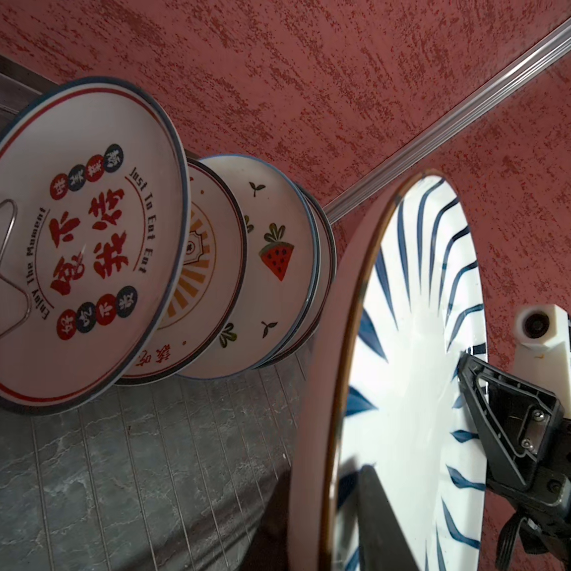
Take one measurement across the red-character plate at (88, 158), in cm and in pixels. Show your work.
Physical size ≈ 19.6 cm
Opposite edges: (10, 408), (128, 84)
Apparent size = sqrt((128 - 10)^2 + (408 - 84)^2) = 345 px
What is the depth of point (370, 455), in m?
0.107
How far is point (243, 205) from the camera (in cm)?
33.4
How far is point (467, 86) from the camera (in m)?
0.659
